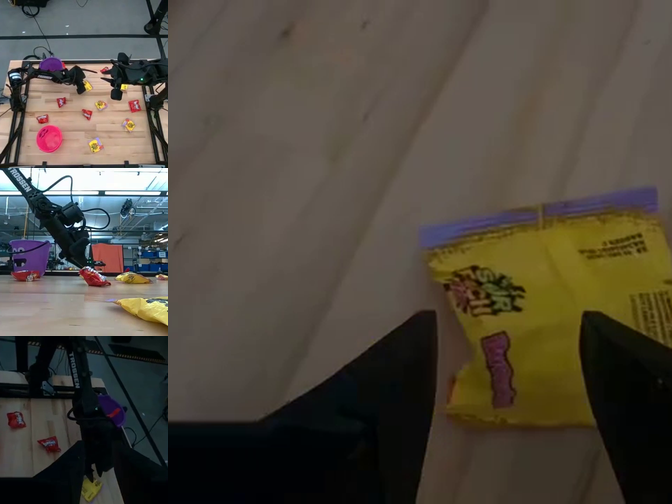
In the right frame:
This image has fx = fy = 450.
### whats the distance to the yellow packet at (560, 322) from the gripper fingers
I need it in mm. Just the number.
27

